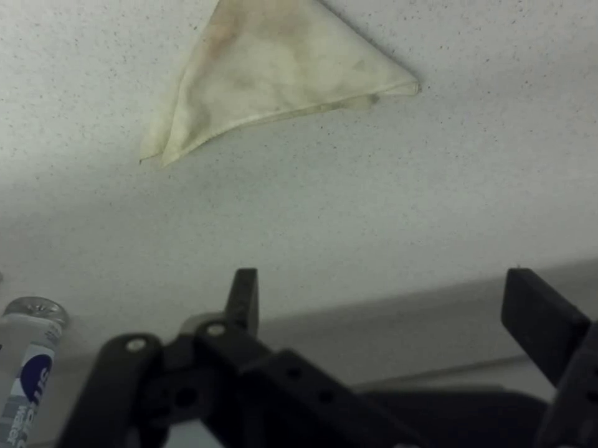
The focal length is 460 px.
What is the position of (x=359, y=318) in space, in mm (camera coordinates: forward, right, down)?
(673, 88, 139)

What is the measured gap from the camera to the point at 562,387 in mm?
89

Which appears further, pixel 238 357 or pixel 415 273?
pixel 415 273

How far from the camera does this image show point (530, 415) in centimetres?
8.9

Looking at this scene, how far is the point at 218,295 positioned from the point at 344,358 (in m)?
0.216

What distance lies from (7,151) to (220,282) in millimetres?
278

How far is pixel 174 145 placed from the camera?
0.433 m

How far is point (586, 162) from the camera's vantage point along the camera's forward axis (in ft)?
1.723

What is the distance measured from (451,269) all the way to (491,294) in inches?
3.82

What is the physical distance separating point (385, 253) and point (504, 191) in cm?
15.9

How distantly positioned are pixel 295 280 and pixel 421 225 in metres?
0.176

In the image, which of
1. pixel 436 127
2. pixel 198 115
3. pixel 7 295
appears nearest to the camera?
pixel 198 115

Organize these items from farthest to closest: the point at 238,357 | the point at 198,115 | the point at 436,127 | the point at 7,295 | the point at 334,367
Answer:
the point at 334,367
the point at 7,295
the point at 436,127
the point at 198,115
the point at 238,357

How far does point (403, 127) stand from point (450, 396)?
40.2 centimetres

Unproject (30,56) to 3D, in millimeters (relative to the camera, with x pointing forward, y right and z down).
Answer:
(379, -225, -141)

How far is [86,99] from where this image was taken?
1.345ft

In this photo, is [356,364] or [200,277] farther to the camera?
[356,364]

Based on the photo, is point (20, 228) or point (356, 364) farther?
point (356, 364)

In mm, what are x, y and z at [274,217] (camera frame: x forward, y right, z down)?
(528, -29, -8)

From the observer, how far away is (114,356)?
0.338 feet

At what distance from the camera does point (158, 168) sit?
0.467 m

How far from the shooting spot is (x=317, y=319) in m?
0.664

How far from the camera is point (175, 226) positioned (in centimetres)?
52.1
